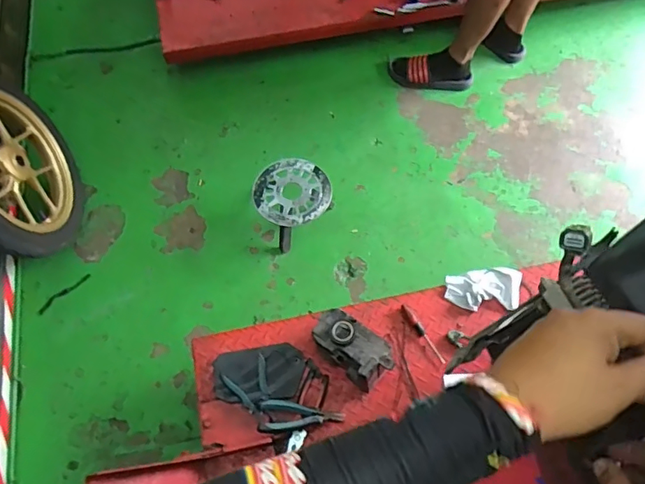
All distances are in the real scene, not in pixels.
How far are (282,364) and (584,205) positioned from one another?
41.75 inches

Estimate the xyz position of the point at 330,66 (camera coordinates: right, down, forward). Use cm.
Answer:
(3.0, -62.0, 183.4)

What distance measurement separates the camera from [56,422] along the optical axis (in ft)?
4.380

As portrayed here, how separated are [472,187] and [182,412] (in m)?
1.055

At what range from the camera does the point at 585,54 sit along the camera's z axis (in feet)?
6.151

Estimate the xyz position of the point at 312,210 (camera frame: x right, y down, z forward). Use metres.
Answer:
(-0.029, -0.087, 1.419)

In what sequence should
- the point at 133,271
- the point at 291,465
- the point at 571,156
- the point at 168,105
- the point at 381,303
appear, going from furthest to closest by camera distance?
the point at 168,105, the point at 571,156, the point at 133,271, the point at 381,303, the point at 291,465

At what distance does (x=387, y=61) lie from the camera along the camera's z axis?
182.3 centimetres

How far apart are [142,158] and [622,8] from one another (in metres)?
1.845

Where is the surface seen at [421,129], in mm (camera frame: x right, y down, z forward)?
(324, -369, 1703)

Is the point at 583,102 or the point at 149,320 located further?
the point at 583,102

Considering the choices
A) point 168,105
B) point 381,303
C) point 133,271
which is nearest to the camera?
point 381,303

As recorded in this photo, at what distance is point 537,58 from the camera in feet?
6.297

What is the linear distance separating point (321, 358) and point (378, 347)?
156mm

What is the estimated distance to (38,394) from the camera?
1.354 meters

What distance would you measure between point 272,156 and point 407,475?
1.445 metres

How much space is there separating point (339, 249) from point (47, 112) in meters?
1.091

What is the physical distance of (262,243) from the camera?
59.51 inches

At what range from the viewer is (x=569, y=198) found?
159.9 cm

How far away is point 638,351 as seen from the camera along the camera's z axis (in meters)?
0.359

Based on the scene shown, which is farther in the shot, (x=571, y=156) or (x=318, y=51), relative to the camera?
(x=318, y=51)

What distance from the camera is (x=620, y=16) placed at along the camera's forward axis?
196.2 centimetres

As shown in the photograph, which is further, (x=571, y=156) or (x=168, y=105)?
(x=168, y=105)
